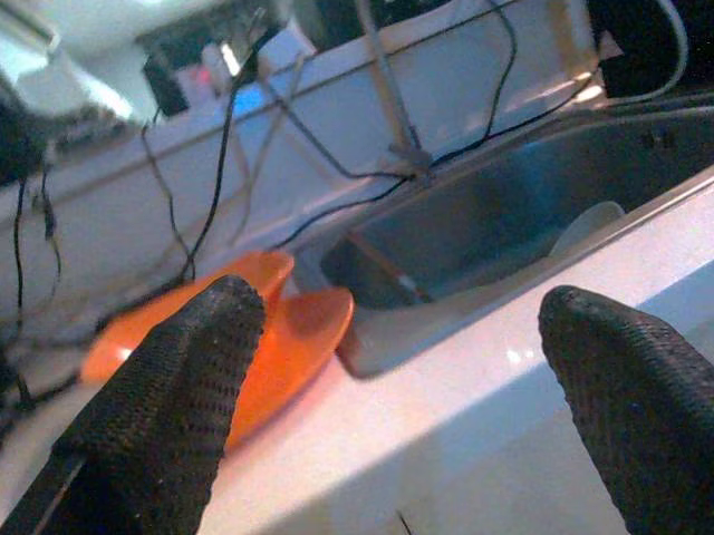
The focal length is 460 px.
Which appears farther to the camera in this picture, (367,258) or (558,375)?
(367,258)

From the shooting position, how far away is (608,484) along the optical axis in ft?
0.252

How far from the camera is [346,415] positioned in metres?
0.280

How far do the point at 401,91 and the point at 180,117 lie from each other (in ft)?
1.158

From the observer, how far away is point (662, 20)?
0.578m

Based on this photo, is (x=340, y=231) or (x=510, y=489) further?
(x=340, y=231)

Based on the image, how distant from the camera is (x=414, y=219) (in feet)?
2.283

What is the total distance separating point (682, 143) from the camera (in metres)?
0.551

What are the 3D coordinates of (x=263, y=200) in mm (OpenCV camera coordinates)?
(-156, -110, 718)

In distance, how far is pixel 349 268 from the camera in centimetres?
63.5

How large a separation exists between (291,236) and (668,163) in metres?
0.543

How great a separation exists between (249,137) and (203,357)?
2.170 ft

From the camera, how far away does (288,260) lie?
0.401m

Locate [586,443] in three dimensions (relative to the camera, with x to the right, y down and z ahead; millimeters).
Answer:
(42, 33, 84)

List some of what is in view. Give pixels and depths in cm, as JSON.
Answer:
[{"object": "orange plate", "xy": [293, 333], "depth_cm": 40.2}]

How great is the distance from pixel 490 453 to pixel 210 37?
0.698 m

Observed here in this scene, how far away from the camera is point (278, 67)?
0.652m

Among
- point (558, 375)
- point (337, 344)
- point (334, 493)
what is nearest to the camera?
point (558, 375)
